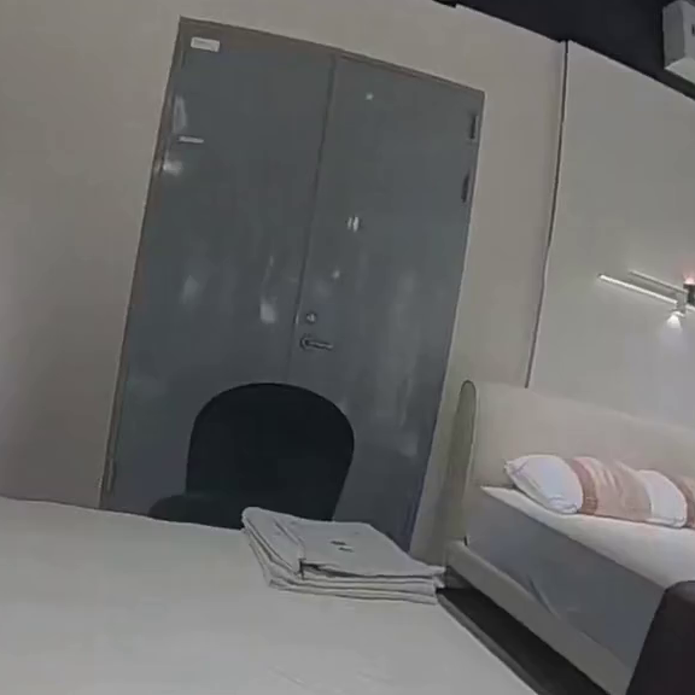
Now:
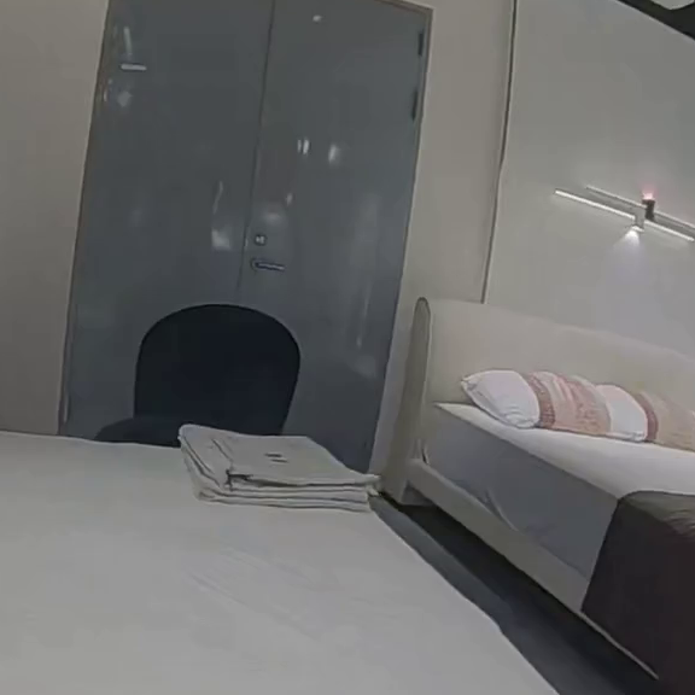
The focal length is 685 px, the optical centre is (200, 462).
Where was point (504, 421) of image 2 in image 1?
[548, 506]
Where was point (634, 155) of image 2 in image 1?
[676, 239]
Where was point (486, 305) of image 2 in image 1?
[531, 389]
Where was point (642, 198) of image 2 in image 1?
[684, 283]
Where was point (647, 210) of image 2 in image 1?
[688, 294]
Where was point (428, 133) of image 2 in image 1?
[478, 216]
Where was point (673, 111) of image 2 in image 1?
out of view
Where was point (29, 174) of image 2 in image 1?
[85, 241]
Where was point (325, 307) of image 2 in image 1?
[371, 387]
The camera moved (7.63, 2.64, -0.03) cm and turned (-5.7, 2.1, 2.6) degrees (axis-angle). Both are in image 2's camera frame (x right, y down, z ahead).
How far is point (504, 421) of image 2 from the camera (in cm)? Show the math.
Match in image 1: (548, 506)
Lens distortion: too large to triangulate
Depth ≈ 253.3 cm
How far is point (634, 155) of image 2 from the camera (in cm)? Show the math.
Match in image 1: (676, 239)
Lens distortion: too large to triangulate
Depth ≈ 289.4 cm
